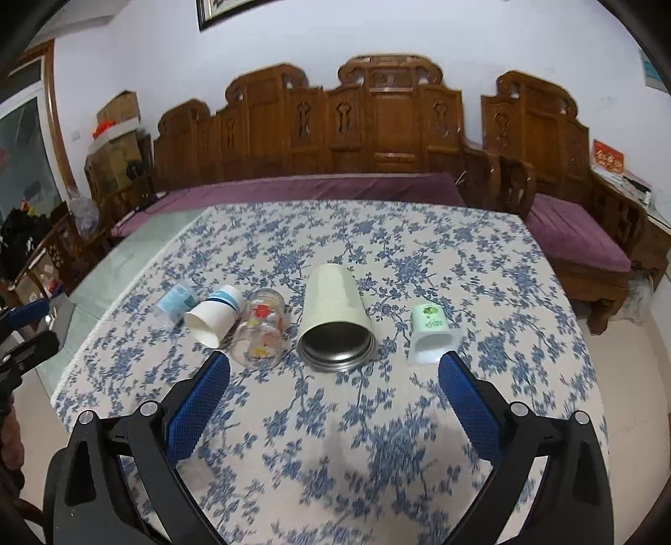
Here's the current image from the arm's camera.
3D dist the point at (165, 424) to the point at (176, 167) ... 202.9 centimetres.
line length the point at (537, 274) to the point at (398, 377) ... 36.6 centimetres.
the point at (176, 167) observed depth ... 151.0 centimetres.
the point at (394, 162) depth value ... 115.7 centimetres.
which nearer the point at (278, 310) vs the point at (211, 386) ... The point at (211, 386).
